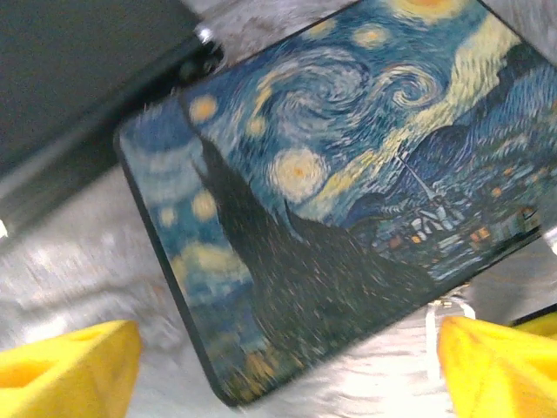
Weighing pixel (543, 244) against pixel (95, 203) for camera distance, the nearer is pixel (543, 244).
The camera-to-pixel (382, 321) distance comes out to 0.157 metres.
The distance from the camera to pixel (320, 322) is 0.160 metres.
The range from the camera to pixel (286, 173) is 0.187 metres.
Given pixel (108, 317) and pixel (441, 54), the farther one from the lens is pixel (108, 317).
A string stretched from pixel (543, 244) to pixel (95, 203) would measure 0.353 metres.
